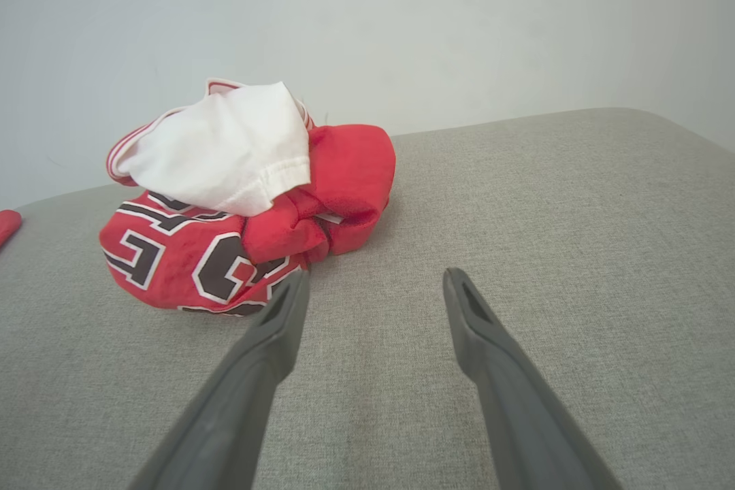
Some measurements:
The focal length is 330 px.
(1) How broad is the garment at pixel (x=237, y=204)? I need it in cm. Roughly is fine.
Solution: 10
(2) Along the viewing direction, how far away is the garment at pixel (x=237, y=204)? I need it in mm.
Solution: 202
